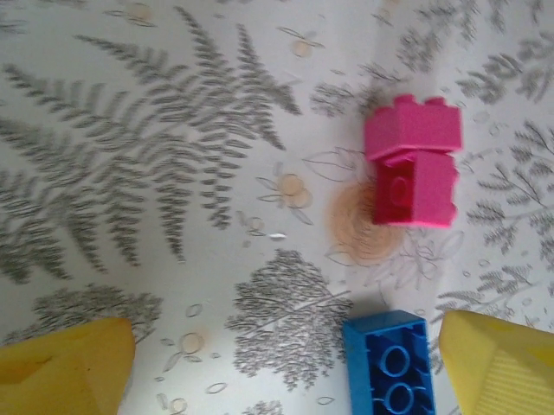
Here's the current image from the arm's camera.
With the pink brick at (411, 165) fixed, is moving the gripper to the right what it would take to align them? Yes
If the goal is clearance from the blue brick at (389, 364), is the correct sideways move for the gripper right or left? Left
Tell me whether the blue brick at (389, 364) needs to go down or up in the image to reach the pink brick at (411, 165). Up
